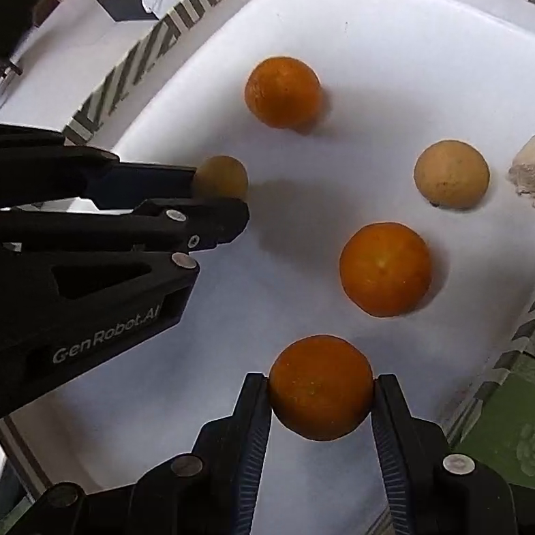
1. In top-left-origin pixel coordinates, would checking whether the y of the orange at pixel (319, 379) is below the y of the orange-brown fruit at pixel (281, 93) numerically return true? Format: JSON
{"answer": "no"}
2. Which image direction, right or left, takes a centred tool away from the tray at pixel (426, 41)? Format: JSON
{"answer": "left"}
